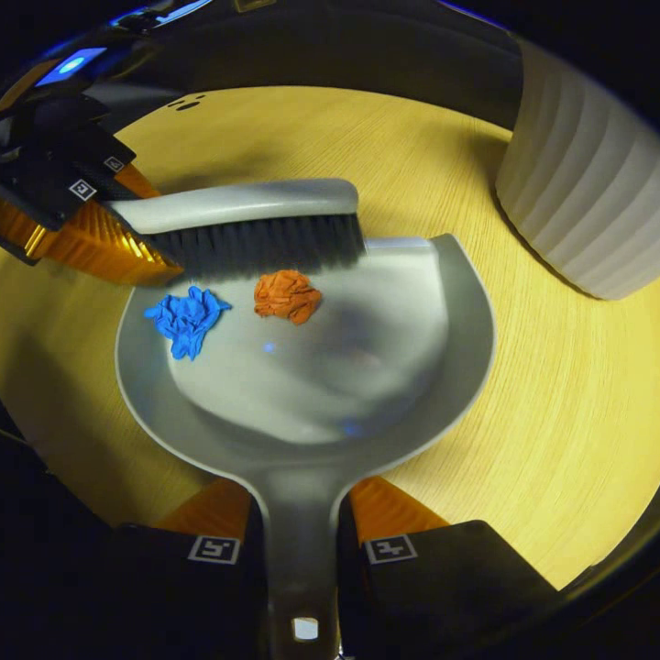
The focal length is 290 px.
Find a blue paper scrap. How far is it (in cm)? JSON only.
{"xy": [186, 315], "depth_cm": 16.6}
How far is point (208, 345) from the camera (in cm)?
16.6
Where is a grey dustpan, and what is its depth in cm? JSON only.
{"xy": [344, 368], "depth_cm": 15.2}
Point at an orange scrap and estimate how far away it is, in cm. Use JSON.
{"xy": [286, 294], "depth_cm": 16.3}
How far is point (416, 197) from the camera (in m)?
0.20
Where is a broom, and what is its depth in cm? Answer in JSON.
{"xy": [251, 225], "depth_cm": 14.2}
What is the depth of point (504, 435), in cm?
13.5
